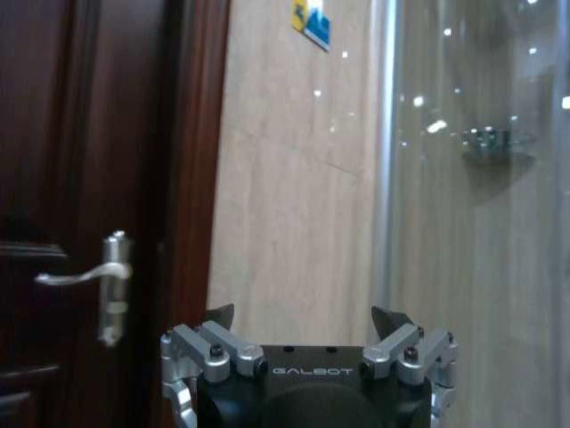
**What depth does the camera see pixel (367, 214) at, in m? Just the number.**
0.799

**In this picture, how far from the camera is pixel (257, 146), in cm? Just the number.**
57.7

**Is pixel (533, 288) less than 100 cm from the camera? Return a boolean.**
true

